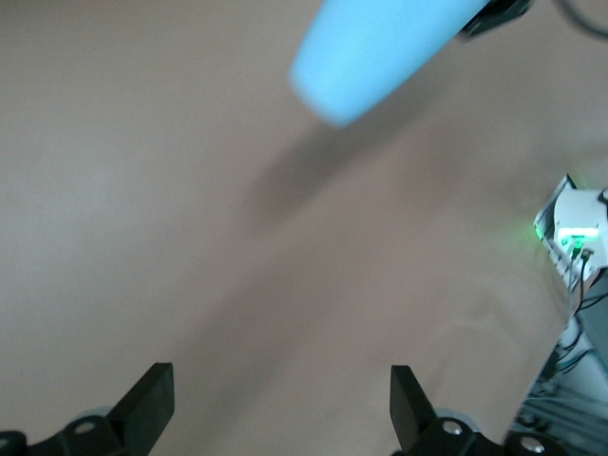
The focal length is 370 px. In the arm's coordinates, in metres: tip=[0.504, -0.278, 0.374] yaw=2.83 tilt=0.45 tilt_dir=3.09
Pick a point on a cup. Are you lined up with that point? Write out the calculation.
Cup: at (380, 47)
Where the gripper would land: (184, 284)
Error right in the picture ~ 0.126 m
Error up in the picture ~ 0.218 m
Picture right, in the arm's axes = (cos(yaw), sin(yaw)) = (cos(2.83), sin(2.83)) = (-0.952, 0.307)
Picture up, in the arm's axes = (-sin(yaw), cos(yaw)) = (-0.307, -0.952)
Move = error right * picture right + error up * picture up = 0.126 * (-0.952, 0.307) + 0.218 * (-0.307, -0.952) = (-0.187, -0.169) m
New position = tip + move = (0.504, -0.278) + (-0.187, -0.169) = (0.317, -0.447) m
Distance to move = sqrt((-0.187)**2 + (-0.169)**2) = 0.252 m
Lined up (within 0.02 m)? 0.252 >= 0.02, so no
